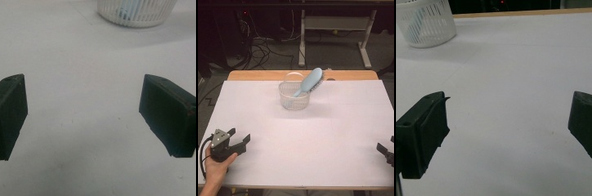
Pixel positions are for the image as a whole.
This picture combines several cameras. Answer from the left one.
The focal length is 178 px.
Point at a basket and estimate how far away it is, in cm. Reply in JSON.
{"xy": [136, 12], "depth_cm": 26.2}
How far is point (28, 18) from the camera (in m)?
0.28
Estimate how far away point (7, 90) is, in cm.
8.6
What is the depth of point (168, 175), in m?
0.13
